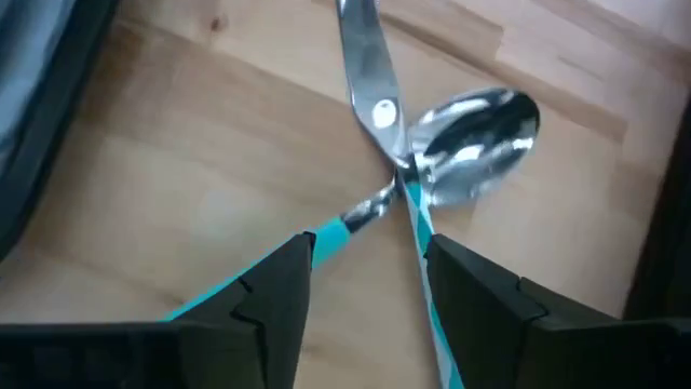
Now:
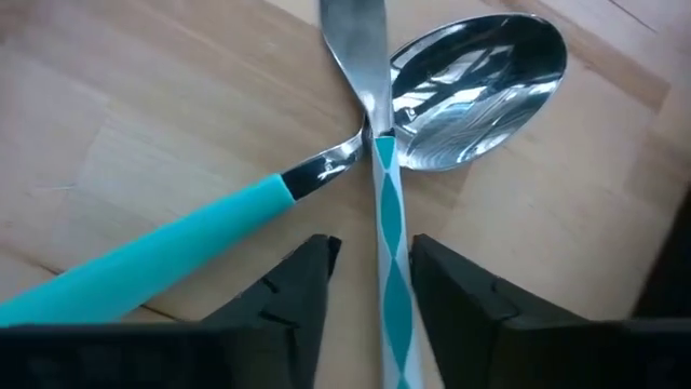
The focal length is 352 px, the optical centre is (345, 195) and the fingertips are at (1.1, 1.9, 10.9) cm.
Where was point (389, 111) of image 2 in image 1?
[413, 166]
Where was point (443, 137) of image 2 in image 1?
[455, 182]
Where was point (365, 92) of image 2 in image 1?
[394, 153]
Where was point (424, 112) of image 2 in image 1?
[440, 165]
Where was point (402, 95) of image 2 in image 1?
[421, 153]
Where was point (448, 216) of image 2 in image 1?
[466, 238]
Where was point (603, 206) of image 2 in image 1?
[590, 220]
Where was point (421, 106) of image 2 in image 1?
[437, 160]
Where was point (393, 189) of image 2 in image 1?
[425, 221]
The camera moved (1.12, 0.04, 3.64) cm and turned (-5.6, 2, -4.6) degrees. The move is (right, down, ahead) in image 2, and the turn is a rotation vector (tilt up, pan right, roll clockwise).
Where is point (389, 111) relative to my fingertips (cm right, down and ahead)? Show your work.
In image 1: (413, 166)
Lens distortion: small
With the camera's turn undone = (413, 166) rotated by (5.6, -2, 4.6) degrees = (405, 136)
Parallax in y = 136 - 111 = 25 px
Pixels from centre = 136 - 195 = -59 px
Depth = (focal length · move down - pixels from centre · move ahead) / parallax = (352 · 0.04 - (-59) · 3.64) / 25 = (14.08 - (-214.76)) / 25 = 228.84 / 25 = 9.2 cm
Right of the camera = (x - centre x) · depth / focal length = (389 - 345) · 9.2 / 352 = 1.1 cm
Down from the camera = (y - centre y) · depth / focal length = (111 - 195) · 9.2 / 352 = -2.2 cm
From the fingertips = (right, down, depth) - fingertips = (1.1, -2.2, 9.2) - (1.1, 1.9, 10.9) = (0.0, -4.1, -1.7) cm
Between the fingers? no
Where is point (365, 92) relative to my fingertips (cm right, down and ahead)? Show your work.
In image 1: (394, 153)
Lens distortion: small
With the camera's turn undone = (394, 153) rotated by (5.6, -2, 4.6) degrees = (387, 122)
Parallax in y = 122 - 92 = 30 px
Pixels from centre = 122 - 195 = -73 px
Depth = (focal length · move down - pixels from centre · move ahead) / parallax = (352 · 0.04 - (-73) · 3.64) / 30 = (14.08 - (-265.72)) / 30 = 279.8 / 30 = 9.3 cm
Right of the camera = (x - centre x) · depth / focal length = (365 - 345) · 9.3 / 352 = 0.5 cm
Down from the camera = (y - centre y) · depth / focal length = (92 - 195) · 9.3 / 352 = -2.7 cm
From the fingertips = (right, down, depth) - fingertips = (0.5, -2.7, 9.3) - (1.1, 1.9, 10.9) = (-0.6, -4.6, -1.6) cm
Between the fingers? no
